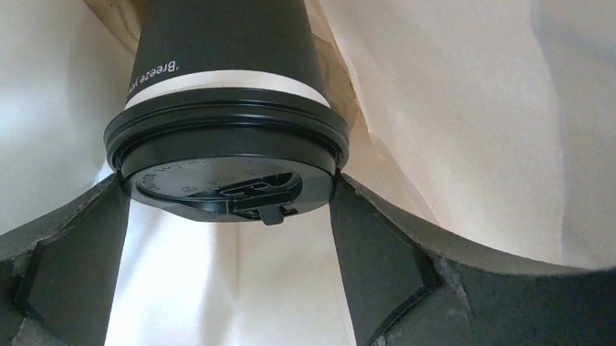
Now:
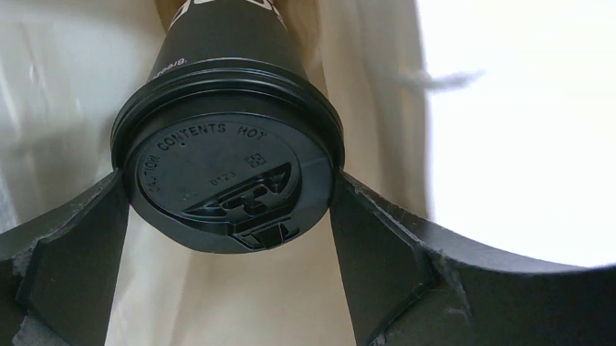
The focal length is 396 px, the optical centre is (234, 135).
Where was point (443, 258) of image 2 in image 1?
on the gripper
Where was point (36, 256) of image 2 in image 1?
on the gripper
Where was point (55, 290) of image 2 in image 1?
on the gripper
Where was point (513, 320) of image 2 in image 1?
on the gripper
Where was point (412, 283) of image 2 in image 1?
on the gripper
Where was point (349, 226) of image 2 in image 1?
on the gripper
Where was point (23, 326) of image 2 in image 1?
on the gripper
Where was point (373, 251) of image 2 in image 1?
on the gripper
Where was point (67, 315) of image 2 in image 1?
on the gripper
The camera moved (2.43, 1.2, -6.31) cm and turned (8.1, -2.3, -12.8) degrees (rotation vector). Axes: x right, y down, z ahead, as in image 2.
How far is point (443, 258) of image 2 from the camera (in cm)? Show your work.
In image 1: it moves with the camera, so can't triangulate
Depth ≈ 7.0 cm
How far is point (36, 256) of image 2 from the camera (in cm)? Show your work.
In image 1: it moves with the camera, so can't triangulate
Depth ≈ 7.7 cm
